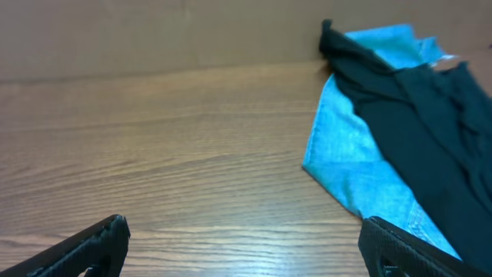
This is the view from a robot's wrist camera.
left or right from the gripper to the blue denim garment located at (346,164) ... Right.
the blue denim garment forward separation from the jaw tips along the approach axis ... 249mm.
